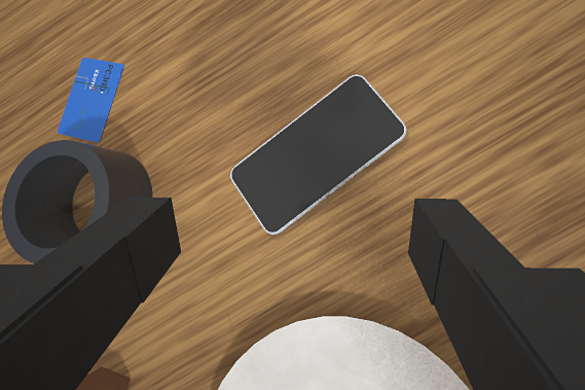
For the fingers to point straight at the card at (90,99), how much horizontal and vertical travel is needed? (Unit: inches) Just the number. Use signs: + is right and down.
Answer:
-9.1, -0.8
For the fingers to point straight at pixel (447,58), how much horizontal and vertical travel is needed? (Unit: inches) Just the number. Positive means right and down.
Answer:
+4.8, -2.4
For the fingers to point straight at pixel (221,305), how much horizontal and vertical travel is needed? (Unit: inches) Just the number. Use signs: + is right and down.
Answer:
-3.0, +5.6
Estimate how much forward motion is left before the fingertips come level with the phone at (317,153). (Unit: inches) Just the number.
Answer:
5.7
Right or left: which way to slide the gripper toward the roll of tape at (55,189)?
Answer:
left
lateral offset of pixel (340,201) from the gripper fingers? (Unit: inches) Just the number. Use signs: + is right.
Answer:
+1.1
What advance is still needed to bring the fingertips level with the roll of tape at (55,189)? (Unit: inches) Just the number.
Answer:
6.0
